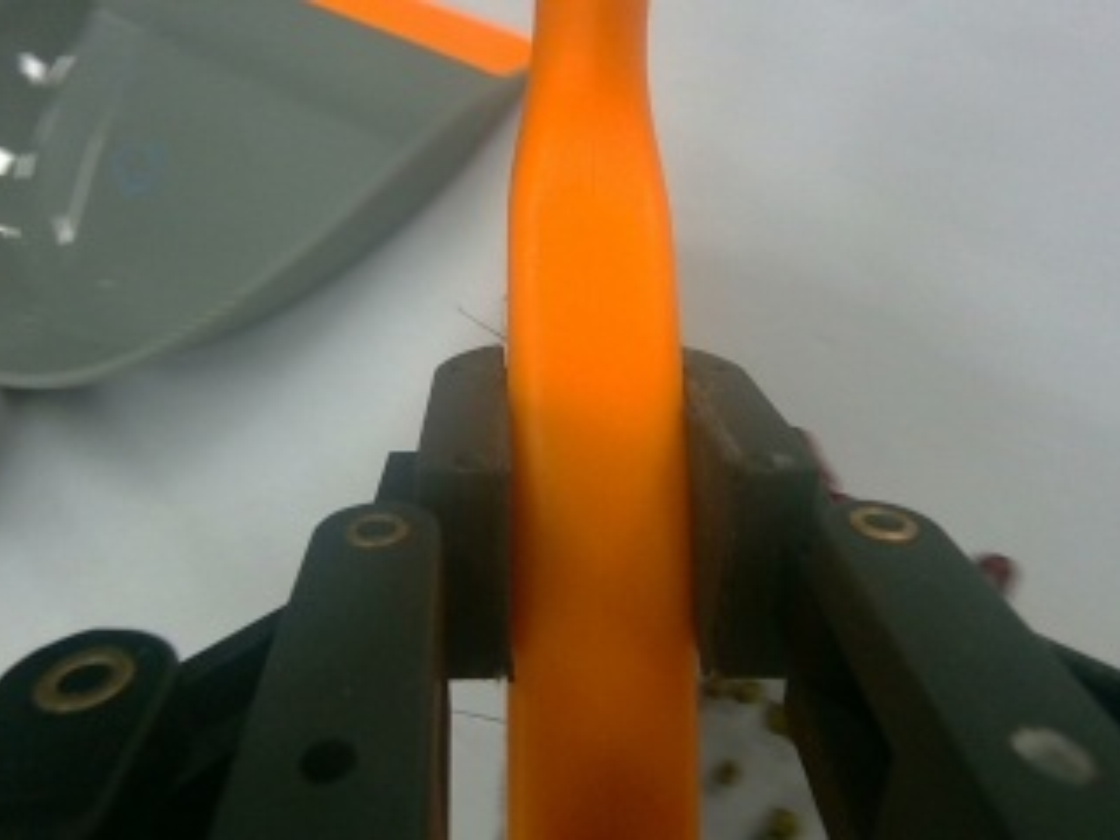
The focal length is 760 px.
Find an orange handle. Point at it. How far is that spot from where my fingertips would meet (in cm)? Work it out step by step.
Where the fingertips would meet: at (587, 464), depth: about 11.2 cm
Orange handle: at (603, 715), depth: about 7.7 cm
Ahead = object depth - fingertip depth = 7.7 - 11.2 = -3.5 cm
Right of the fingertips: about -0.1 cm
Down from the fingertips: about 2.4 cm
Straight-line distance = sqrt(ahead^2 + right^2 + down^2) = sqrt((-3.5)^2 + (-0.1)^2 + 2.4^2) = 4.2 cm
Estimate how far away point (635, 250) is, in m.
0.082
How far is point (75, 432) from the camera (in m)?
0.210
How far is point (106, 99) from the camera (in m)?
0.241
